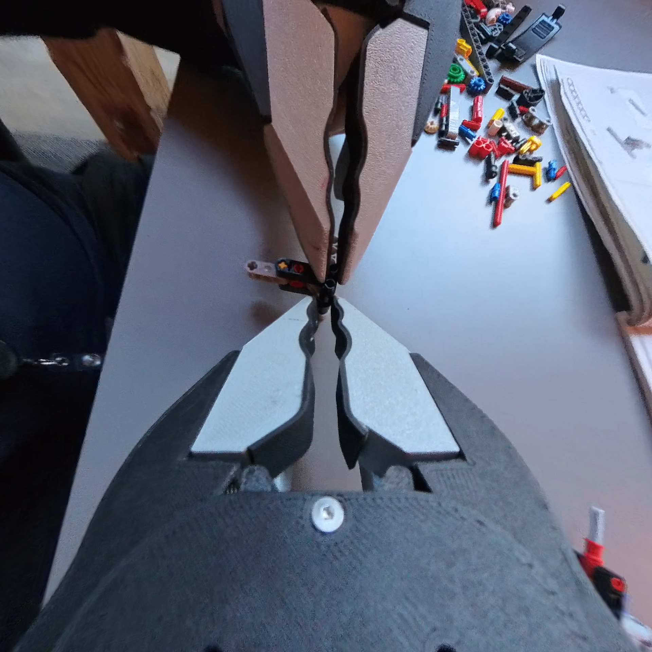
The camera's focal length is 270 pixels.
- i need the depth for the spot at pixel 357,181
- around 11.3 cm
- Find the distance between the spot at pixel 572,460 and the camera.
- around 16.5 cm
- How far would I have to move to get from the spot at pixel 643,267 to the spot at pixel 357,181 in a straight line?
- around 21.4 cm
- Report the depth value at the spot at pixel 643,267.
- around 18.5 cm
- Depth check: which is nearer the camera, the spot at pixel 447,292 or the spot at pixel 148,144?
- the spot at pixel 447,292
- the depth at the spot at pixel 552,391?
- around 17.5 cm
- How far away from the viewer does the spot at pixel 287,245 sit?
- around 18.0 cm
